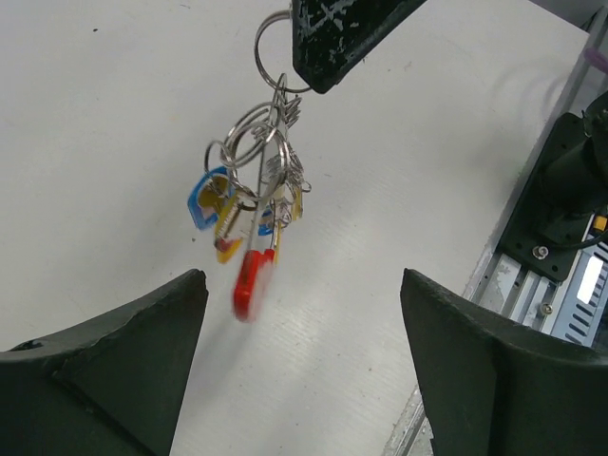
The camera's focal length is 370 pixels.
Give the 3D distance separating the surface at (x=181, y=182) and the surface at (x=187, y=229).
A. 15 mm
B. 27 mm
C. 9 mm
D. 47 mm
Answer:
D.
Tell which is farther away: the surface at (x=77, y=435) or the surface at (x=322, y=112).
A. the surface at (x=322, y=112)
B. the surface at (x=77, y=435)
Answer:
A.
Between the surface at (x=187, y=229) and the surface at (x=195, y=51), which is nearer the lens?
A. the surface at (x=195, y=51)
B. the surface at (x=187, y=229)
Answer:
B.
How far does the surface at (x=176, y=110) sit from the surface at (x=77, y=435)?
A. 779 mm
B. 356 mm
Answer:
B.
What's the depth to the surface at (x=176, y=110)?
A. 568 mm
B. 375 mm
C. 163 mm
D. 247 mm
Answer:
B.
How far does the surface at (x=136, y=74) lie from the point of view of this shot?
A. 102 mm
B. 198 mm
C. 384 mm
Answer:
C.
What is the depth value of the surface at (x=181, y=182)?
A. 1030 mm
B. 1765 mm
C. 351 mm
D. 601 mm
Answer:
C.
